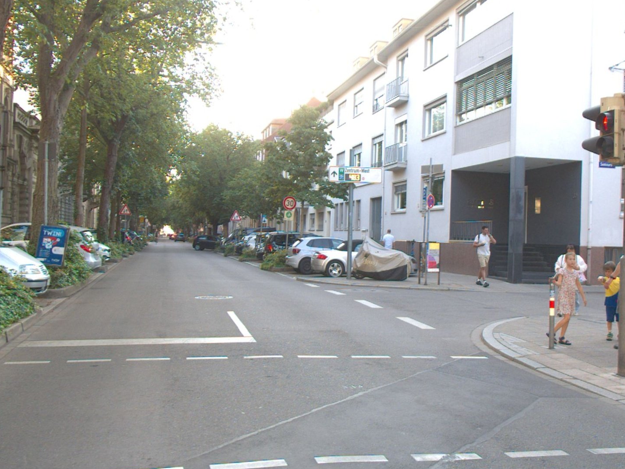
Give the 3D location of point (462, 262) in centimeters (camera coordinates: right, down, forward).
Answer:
(585, 106, 2718)

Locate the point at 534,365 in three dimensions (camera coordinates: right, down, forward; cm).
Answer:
(280, 157, 877)

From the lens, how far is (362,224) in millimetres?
41550

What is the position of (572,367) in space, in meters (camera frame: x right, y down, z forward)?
(3.18, 1.54, 8.50)

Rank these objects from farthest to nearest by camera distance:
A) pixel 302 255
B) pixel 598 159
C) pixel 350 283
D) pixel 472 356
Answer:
pixel 302 255
pixel 350 283
pixel 472 356
pixel 598 159

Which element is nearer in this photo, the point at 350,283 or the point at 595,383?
the point at 595,383

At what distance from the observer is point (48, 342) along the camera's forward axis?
32.0ft

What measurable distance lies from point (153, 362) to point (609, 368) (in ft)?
17.8

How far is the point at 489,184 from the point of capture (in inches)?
1134

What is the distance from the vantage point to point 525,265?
25.4 meters

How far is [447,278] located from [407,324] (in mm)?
12739

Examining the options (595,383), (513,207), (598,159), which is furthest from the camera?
(513,207)

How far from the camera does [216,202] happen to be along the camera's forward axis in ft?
208

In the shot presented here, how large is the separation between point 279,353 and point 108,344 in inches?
94.1

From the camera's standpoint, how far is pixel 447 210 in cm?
2877

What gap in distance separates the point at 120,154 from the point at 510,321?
27.3 m

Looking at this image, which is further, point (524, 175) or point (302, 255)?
point (302, 255)

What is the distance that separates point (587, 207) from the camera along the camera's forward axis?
77.6 feet

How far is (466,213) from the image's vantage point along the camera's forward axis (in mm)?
28560

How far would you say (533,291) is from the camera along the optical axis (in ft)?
67.6

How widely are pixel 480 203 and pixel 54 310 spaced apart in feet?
63.4

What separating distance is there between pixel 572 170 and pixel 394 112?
13.4 m

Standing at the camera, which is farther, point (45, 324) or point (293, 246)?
point (293, 246)
